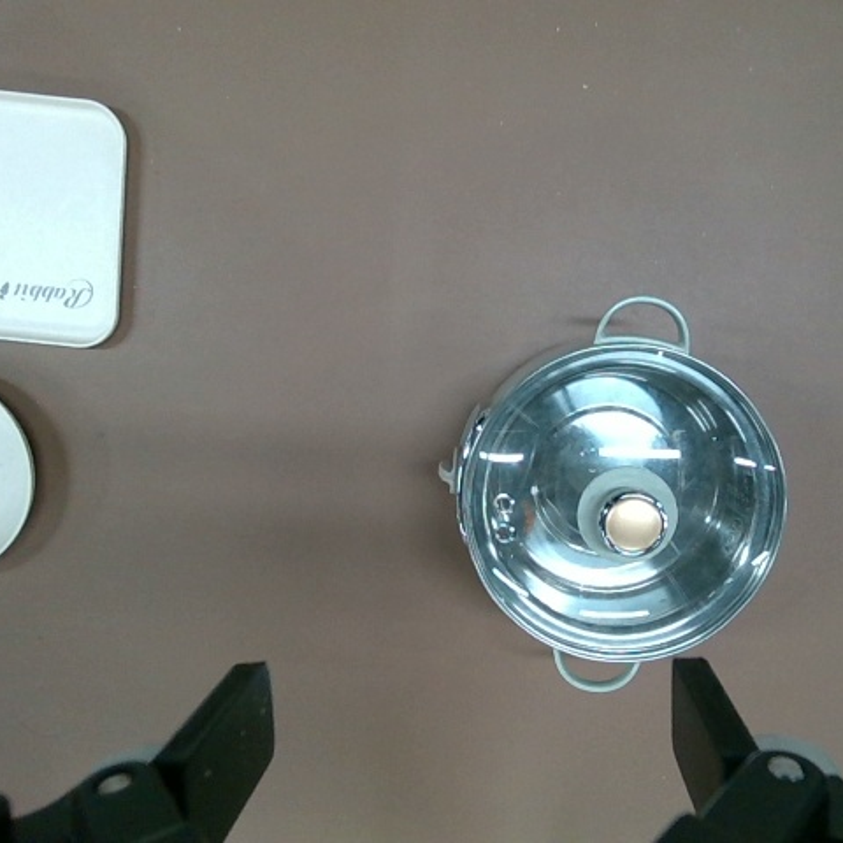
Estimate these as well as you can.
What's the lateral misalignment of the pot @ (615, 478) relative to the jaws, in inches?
Right: 3in.
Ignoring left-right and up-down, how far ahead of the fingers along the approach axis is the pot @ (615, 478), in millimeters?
307mm.
